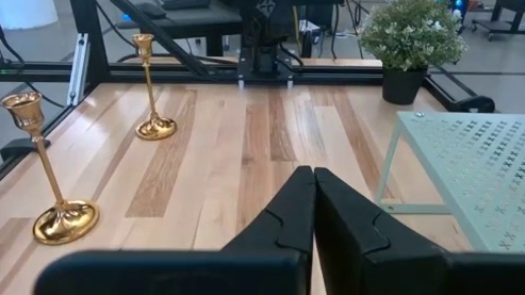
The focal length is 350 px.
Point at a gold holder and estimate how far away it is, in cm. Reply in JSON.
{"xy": [68, 220], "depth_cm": 38.4}
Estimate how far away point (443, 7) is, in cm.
58.9
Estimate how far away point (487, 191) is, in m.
0.259
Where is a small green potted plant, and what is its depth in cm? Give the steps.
Location: (411, 38)
Edge pixels: (376, 6), (430, 64)
Span in pixels = √((430 - 376)² + (64 - 6)²) = 79 px
Real span ≈ 14.1 cm
Depth = focal length × real span / span in pixels = 350 × 14.1 / 79 = 62.5 cm
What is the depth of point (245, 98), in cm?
68.8
